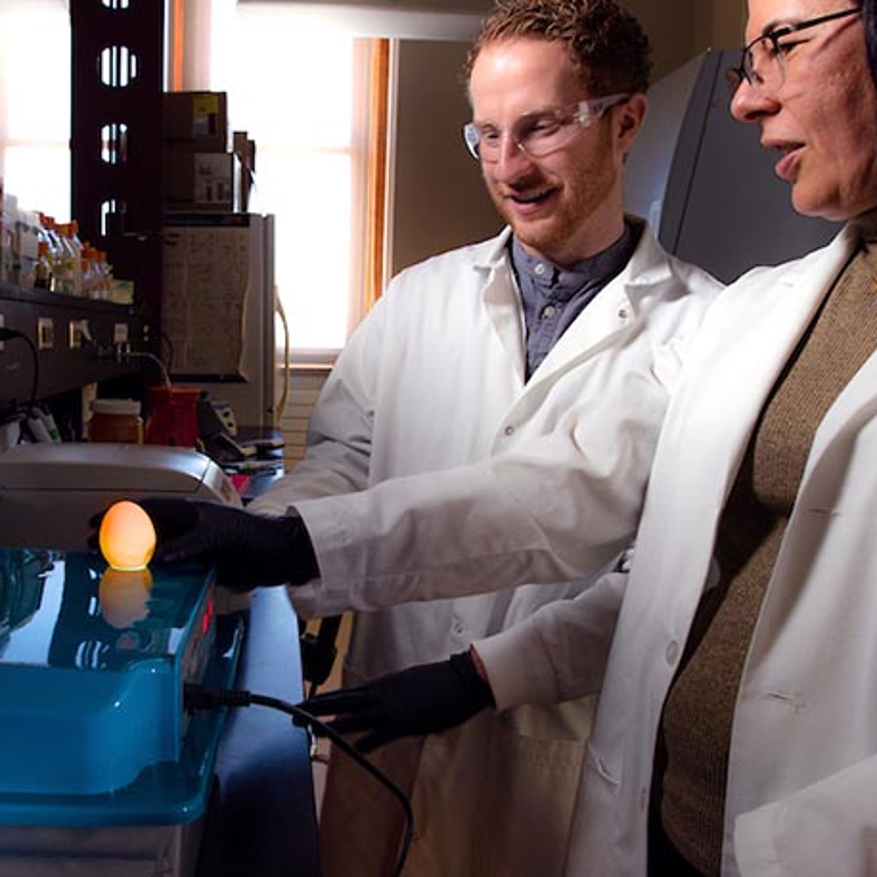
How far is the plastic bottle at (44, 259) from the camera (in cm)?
205.9
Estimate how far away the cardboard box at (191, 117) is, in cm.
379.1
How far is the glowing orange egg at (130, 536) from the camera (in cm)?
85.4
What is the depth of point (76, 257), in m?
2.369
